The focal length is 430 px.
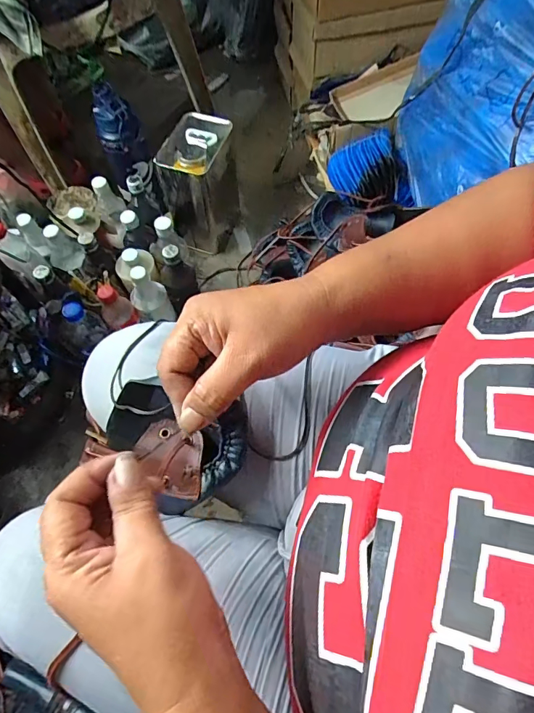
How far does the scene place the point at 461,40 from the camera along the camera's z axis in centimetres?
58.3

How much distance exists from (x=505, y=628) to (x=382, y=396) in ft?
0.456

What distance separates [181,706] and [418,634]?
107 mm

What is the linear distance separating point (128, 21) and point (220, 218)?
38.4cm

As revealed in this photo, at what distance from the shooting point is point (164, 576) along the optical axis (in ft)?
0.637

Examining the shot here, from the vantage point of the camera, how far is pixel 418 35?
92.4 centimetres

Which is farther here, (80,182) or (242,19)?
(242,19)

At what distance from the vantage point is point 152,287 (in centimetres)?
78.5

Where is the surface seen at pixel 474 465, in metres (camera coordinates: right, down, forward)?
(0.076, 0.040, 0.157)

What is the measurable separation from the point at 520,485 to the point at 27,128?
1.060 metres

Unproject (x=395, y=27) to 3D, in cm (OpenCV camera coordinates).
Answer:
(26.5, -68.0, 88.7)

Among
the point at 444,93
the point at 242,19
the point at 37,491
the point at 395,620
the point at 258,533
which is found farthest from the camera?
the point at 242,19

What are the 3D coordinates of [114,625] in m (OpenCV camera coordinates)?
(-0.066, 0.117, 0.186)

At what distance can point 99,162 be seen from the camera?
1.072 m

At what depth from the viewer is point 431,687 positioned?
137mm

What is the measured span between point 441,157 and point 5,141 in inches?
34.16

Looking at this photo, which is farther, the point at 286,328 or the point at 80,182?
the point at 80,182

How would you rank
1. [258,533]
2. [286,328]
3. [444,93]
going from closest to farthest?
1. [286,328]
2. [258,533]
3. [444,93]

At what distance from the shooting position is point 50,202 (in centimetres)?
96.2

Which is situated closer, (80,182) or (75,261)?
(75,261)

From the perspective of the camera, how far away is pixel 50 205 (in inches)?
37.68

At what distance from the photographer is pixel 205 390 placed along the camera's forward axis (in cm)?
23.8

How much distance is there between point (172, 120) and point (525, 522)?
5.000ft
